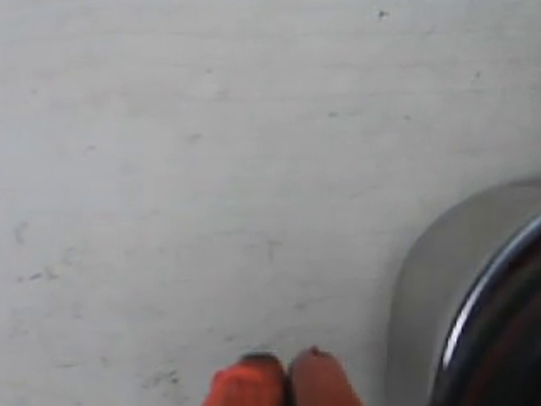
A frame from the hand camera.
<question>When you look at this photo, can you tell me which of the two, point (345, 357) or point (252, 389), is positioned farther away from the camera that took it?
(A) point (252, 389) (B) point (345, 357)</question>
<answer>(B)</answer>
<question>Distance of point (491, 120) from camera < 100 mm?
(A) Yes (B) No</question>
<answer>(B)</answer>
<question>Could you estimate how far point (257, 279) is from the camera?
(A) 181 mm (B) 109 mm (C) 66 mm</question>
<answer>(A)</answer>
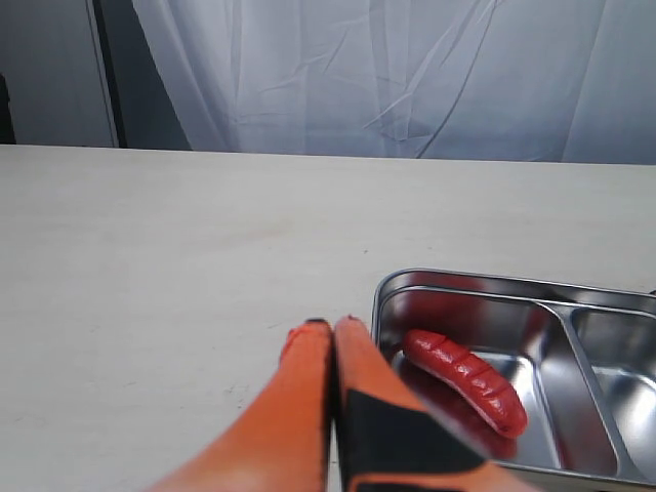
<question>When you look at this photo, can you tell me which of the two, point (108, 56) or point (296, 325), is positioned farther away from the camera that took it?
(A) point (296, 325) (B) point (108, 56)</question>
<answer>(B)</answer>
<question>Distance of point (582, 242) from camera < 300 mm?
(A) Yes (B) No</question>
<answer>(B)</answer>
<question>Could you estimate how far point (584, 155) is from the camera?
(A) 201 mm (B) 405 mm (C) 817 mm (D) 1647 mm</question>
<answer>(C)</answer>
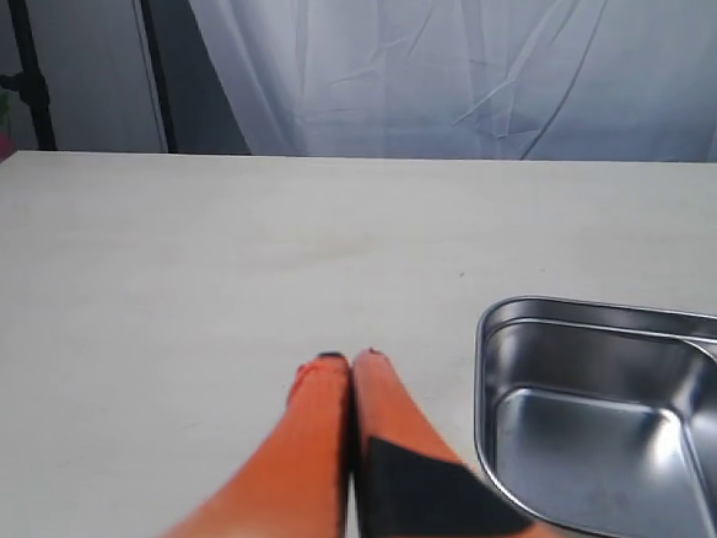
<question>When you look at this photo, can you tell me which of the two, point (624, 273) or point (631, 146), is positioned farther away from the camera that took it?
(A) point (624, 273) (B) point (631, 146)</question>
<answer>(B)</answer>
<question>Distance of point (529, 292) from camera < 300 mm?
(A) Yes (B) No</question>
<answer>(B)</answer>
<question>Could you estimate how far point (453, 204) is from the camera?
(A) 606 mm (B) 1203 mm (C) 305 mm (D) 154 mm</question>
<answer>(A)</answer>
